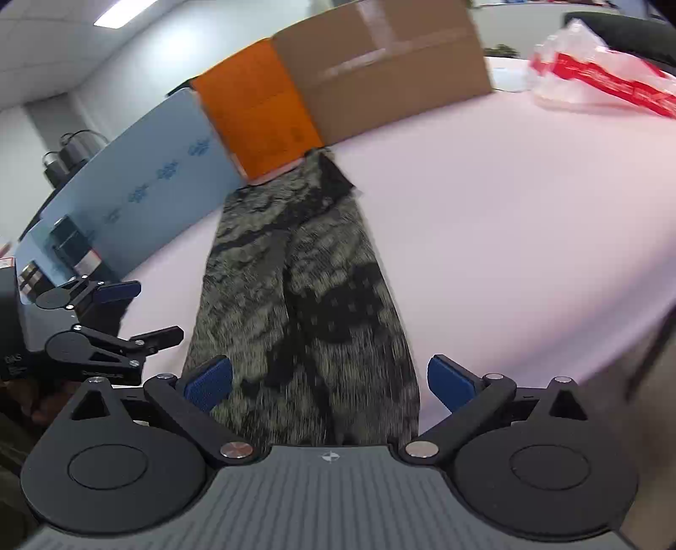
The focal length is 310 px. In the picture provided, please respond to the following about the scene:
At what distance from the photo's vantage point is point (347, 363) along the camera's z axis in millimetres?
228

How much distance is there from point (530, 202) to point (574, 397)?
27.0 cm

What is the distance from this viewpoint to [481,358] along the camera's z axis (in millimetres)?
186

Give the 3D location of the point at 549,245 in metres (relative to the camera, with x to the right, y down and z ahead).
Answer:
(0.187, -0.031, 0.222)

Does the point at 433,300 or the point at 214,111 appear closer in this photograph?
the point at 433,300

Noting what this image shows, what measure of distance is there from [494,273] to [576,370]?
0.351 ft

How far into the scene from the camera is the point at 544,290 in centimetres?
19.7

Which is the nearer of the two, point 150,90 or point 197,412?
point 197,412

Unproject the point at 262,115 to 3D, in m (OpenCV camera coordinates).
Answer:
(-0.147, -0.359, 0.609)

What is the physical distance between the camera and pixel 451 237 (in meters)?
0.286

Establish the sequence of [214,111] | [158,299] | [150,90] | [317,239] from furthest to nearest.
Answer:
[150,90] > [214,111] > [158,299] > [317,239]

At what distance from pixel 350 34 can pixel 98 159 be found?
59.7 centimetres

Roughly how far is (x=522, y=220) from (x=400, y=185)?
0.603 feet

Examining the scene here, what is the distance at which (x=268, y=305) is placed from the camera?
331 millimetres

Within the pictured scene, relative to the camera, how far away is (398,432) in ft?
0.567

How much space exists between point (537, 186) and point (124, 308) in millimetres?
691

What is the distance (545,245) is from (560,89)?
1.231 feet

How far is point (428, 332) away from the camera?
0.221 m

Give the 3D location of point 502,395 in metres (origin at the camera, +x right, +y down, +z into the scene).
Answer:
(0.048, 0.032, 0.075)

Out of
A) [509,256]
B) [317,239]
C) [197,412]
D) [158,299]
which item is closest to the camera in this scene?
[197,412]

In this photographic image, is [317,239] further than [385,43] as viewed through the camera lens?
No

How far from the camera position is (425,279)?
0.264 m

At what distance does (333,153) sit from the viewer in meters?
0.614
